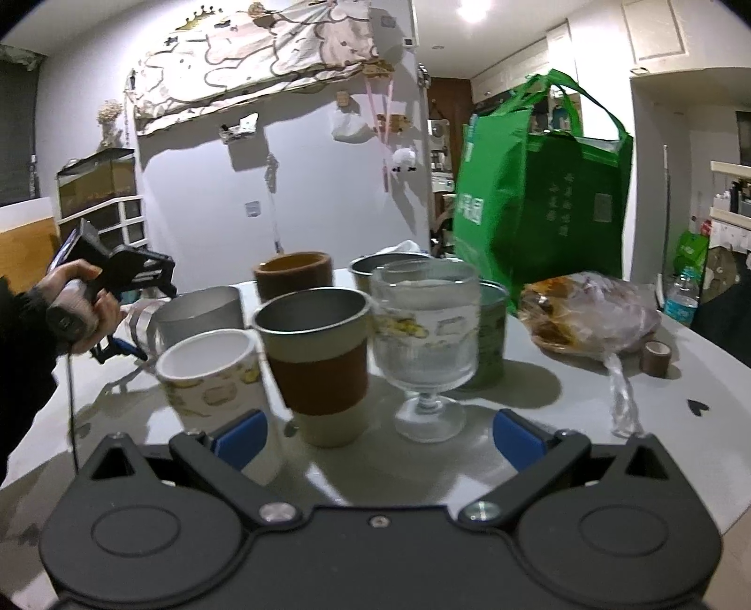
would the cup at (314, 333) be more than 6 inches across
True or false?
false
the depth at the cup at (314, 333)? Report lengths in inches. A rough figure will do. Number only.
8
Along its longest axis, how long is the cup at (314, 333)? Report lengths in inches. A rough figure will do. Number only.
5
